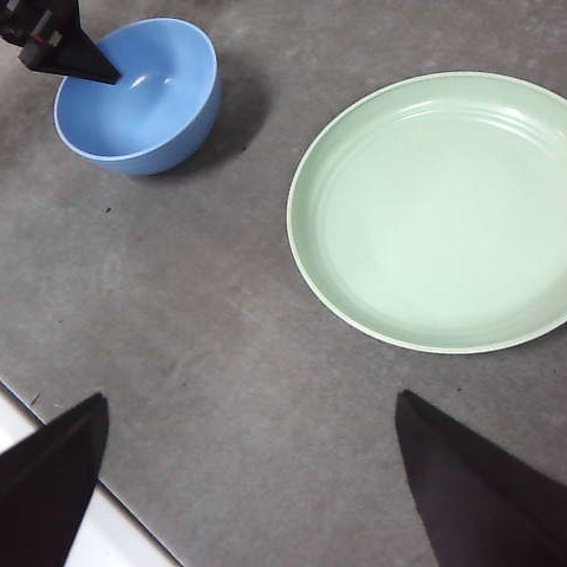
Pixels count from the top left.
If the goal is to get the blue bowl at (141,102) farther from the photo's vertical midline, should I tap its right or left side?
right

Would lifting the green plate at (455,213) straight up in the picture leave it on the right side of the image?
yes

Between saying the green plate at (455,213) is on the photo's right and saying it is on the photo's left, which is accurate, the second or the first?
the first

